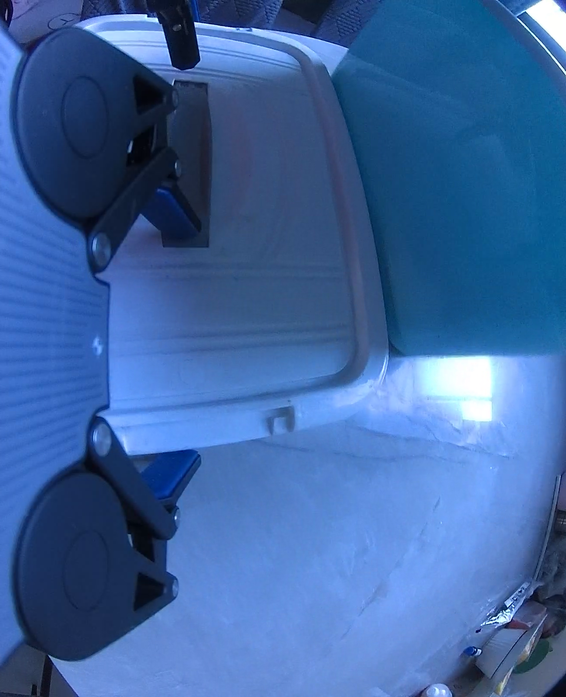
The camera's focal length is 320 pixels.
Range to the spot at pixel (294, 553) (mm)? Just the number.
176
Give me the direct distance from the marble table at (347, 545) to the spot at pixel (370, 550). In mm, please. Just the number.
25
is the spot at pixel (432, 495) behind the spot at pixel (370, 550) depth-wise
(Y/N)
Y
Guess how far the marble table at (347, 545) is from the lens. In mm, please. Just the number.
192
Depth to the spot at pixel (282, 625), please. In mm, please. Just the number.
166
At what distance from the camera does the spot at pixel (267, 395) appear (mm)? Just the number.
154
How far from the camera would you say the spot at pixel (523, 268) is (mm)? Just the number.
107
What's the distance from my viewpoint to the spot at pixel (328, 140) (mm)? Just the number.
196
